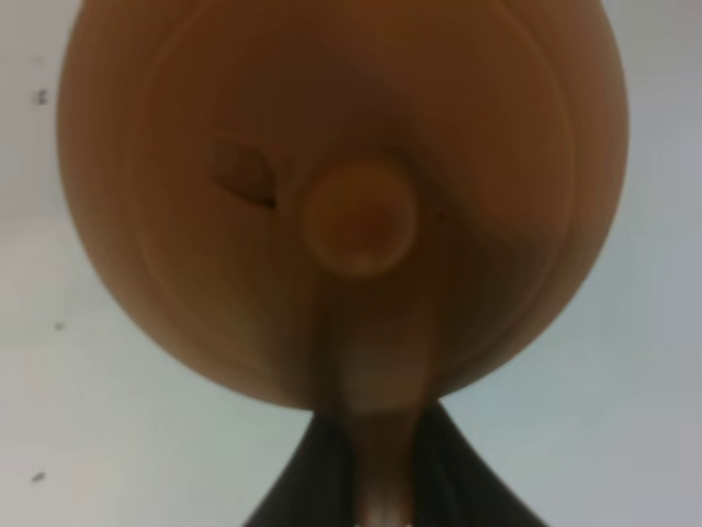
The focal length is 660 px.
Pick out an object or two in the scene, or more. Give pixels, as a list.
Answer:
- brown teapot [340,165]

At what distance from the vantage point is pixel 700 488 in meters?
0.233

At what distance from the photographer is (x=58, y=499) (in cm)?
23.7

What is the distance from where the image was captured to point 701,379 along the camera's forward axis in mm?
216

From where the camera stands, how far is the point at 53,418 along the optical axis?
0.226m

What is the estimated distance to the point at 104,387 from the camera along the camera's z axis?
22.3 cm

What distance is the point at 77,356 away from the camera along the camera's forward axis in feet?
0.710

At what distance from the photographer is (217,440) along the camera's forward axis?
0.791 feet

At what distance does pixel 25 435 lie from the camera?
0.743ft
